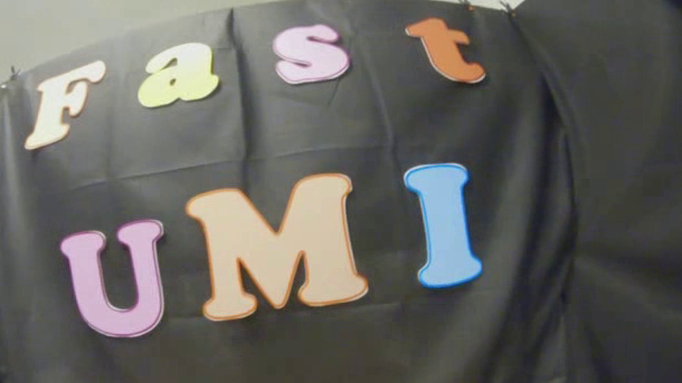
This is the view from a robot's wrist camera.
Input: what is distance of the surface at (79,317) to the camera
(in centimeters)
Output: 65.9 cm
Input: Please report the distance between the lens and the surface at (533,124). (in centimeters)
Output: 90.4 cm
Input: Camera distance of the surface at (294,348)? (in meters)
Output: 0.694 m
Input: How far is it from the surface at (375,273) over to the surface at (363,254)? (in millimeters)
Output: 52 mm
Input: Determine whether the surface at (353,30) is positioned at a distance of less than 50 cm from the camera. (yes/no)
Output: no
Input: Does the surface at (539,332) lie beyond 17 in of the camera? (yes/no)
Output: yes
